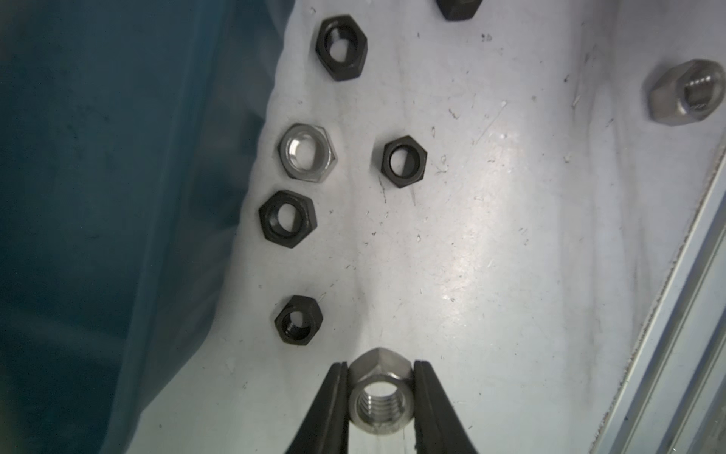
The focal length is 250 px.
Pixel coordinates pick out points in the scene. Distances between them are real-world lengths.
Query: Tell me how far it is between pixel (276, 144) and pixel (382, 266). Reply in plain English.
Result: Estimated: 7.7 cm.
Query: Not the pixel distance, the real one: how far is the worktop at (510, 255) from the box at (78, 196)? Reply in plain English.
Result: ~21.7 cm
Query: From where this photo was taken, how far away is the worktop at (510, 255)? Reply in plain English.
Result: It's about 13.7 cm away.
